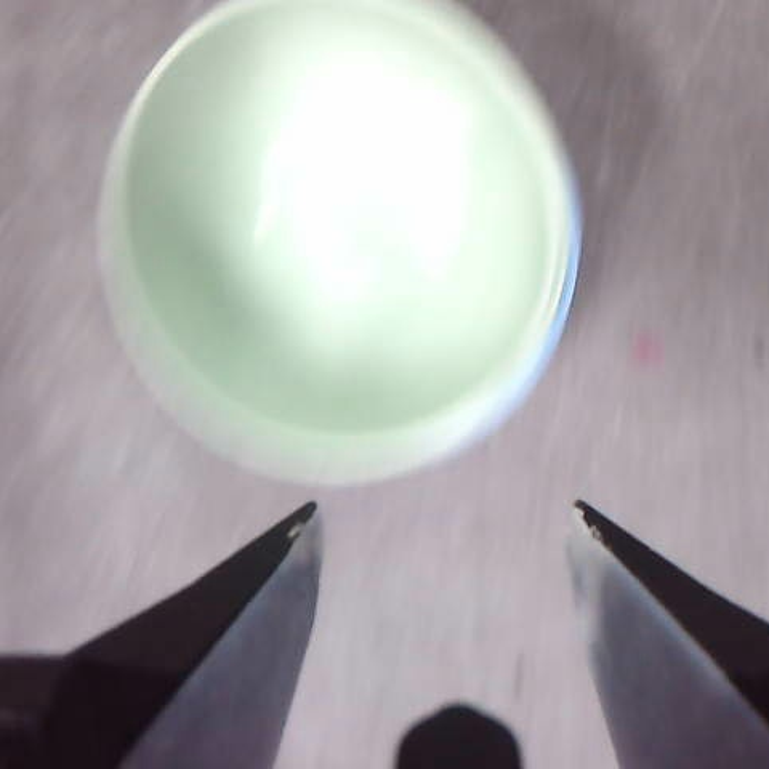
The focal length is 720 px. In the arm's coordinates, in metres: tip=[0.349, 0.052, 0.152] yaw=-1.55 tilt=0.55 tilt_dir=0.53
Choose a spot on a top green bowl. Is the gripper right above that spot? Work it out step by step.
Top green bowl: pixel (342, 233)
Spot straight below the gripper: (551, 491)
Offset right in the picture ≈ -0.081 m
Offset up in the picture ≈ 0.100 m
Picture right, in the arm's axes = (cos(yaw), sin(yaw)) = (cos(-1.55), sin(-1.55)) = (0.021, -1.000)
Picture up, in the arm's axes = (-sin(yaw), cos(yaw)) = (1.000, 0.021)
Move = offset right * picture right + offset up * picture up = -0.081 * (0.021, -1.000) + 0.100 * (1.000, 0.021) = (0.098, 0.083) m
Goal = tip + move = (0.349, 0.052) + (0.098, 0.083) = (0.447, 0.135) m
Length of the move = sqrt(0.098^2 + 0.083^2) = 0.128 m
Lined up (within 0.02 m)? 0.128 >= 0.02, so no
